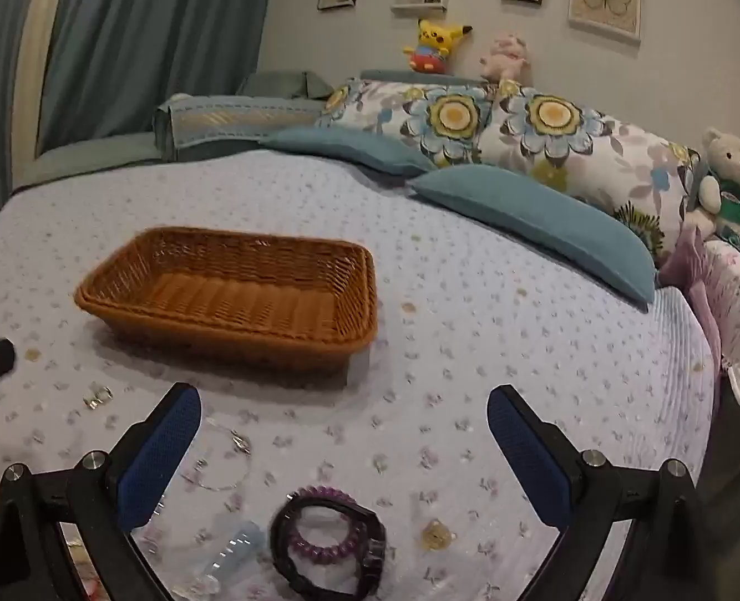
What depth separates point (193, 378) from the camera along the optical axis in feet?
0.883

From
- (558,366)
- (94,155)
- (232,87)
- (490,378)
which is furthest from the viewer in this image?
(232,87)

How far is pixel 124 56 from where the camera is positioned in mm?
1313

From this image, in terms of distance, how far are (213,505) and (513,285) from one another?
1.685ft

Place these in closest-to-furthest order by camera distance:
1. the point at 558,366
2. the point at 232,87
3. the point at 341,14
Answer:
1. the point at 558,366
2. the point at 341,14
3. the point at 232,87

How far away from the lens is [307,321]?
14.12 inches

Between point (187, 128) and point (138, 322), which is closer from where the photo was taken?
point (138, 322)

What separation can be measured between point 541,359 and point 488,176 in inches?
21.18

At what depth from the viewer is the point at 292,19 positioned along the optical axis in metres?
1.632

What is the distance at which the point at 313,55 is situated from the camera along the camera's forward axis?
1.623 meters

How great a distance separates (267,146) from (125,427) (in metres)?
1.098

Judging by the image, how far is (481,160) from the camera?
0.912 meters

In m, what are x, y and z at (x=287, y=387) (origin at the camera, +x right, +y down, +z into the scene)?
(-0.072, 0.076, 0.285)

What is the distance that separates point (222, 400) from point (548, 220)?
68.6 cm

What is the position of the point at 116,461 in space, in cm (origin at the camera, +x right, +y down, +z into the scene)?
(-6.1, 4.0, 5.9)

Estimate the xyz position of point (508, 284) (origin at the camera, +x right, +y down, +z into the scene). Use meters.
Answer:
(0.229, -0.025, 0.532)

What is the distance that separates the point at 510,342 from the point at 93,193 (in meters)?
0.903

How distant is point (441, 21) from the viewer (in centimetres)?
108.6

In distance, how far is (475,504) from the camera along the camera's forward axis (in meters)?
0.210

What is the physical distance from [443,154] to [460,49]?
0.616 m

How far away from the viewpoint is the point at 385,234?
24.24 inches

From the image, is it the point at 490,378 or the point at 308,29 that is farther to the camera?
the point at 308,29

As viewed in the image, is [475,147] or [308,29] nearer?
[475,147]
